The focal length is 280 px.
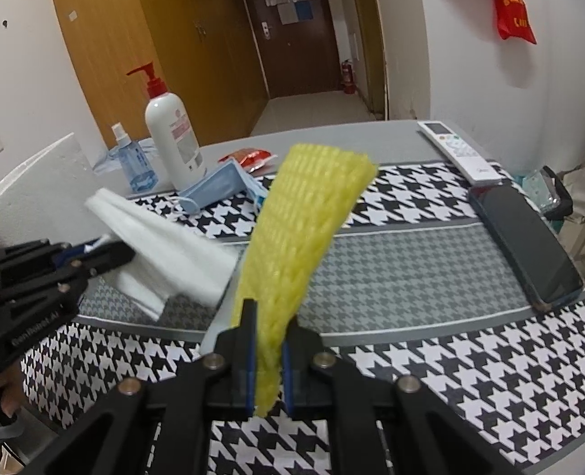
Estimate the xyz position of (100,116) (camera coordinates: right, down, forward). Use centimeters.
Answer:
(-115.6, -75.1, 127.6)

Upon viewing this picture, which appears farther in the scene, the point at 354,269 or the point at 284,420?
the point at 354,269

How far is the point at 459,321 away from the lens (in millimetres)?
177

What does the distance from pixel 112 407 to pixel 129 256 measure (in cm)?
14.6

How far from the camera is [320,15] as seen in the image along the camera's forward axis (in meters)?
2.686

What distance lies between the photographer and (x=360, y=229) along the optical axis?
0.268 meters

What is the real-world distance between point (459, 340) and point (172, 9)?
191.8 centimetres

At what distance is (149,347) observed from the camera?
20.2 centimetres

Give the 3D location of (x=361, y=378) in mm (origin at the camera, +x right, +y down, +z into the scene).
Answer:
(20, 39, 68)

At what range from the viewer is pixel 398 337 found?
18.0cm

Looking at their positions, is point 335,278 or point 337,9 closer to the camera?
point 335,278

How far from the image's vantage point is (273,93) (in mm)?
3497

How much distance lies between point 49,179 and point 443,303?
15.80 inches

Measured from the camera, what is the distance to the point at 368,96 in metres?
2.512

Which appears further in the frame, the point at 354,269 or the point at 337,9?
the point at 337,9

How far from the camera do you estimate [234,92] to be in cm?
218.8

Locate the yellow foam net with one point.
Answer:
[298, 236]

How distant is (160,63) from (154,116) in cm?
118.1
